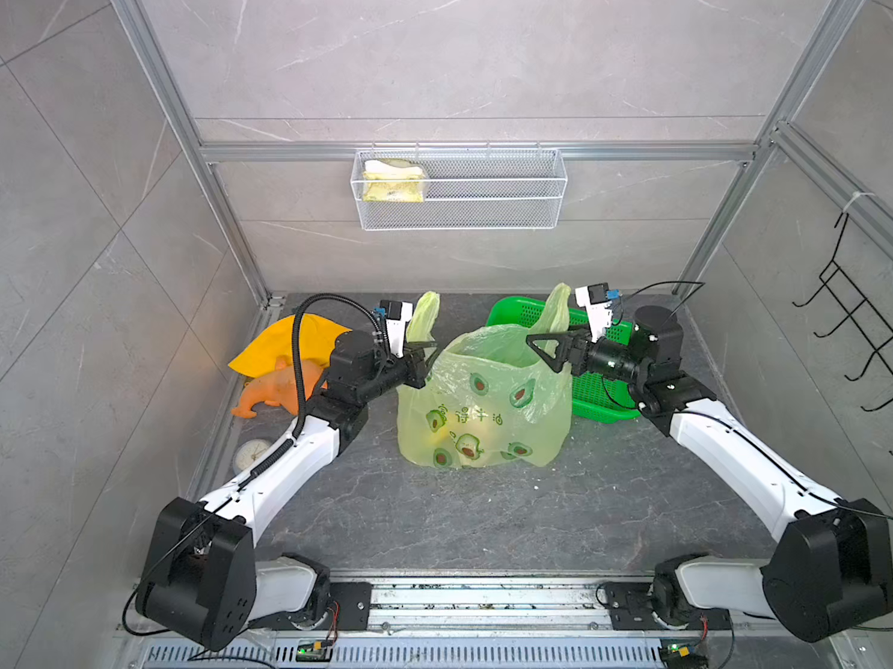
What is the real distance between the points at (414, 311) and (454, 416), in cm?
21.2
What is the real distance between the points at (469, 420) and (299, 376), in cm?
32.5
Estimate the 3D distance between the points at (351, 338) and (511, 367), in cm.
27.8
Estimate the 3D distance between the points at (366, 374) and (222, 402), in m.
0.62
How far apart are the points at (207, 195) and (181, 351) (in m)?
0.36
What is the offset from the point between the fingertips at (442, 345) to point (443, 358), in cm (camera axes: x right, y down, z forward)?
0.1, 2.4, -0.8
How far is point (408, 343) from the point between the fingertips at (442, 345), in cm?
7.9
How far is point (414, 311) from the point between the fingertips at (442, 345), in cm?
10.4
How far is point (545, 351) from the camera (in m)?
0.73
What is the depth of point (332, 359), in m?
0.61
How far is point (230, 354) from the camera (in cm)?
109.2
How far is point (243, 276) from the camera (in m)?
1.18
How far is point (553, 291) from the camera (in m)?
0.77
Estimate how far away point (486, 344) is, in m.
0.86
